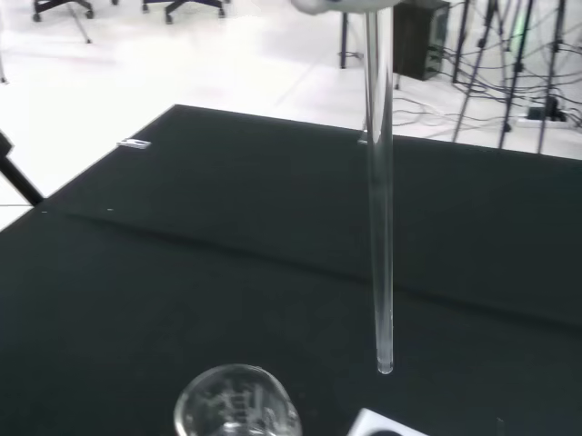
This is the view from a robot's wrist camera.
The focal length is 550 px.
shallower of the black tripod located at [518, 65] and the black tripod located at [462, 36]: the black tripod located at [518, 65]
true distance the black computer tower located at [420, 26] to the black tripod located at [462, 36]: 20.9cm
